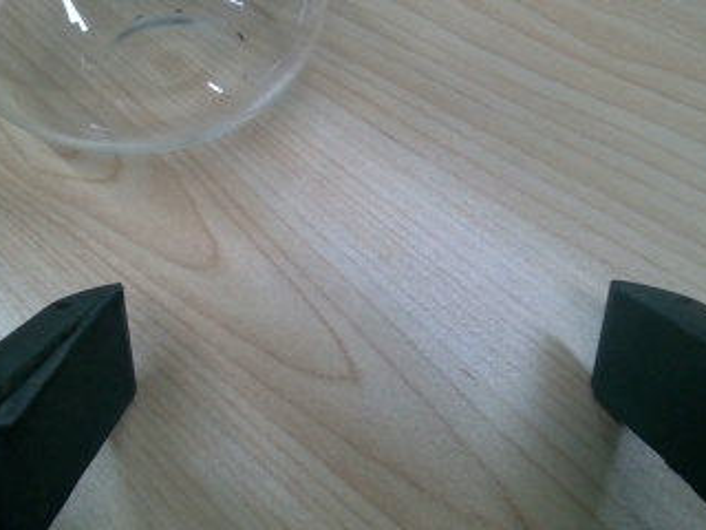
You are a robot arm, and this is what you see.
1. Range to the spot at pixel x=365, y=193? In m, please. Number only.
0.117
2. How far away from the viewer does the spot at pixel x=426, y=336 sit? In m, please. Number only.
0.103
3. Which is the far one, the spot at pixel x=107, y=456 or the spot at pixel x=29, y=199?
spot at pixel x=29, y=199
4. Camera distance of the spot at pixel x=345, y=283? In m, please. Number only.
0.107
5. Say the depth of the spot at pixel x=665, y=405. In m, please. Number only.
0.074
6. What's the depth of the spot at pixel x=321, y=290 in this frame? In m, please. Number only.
0.106
